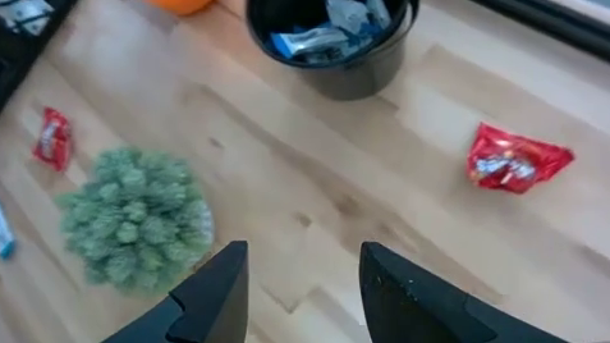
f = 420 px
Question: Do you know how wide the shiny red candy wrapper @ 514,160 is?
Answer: 0.049 m

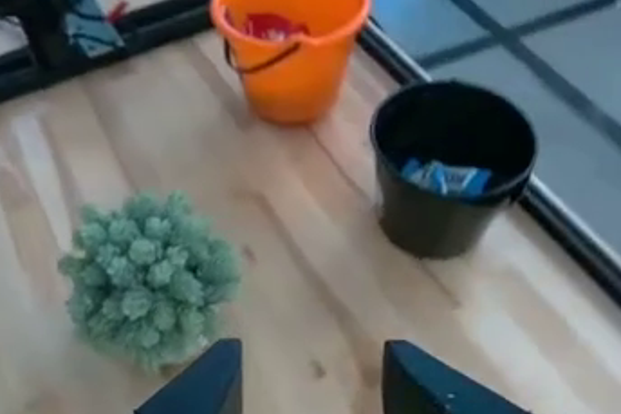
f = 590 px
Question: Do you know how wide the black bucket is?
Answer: 0.136 m

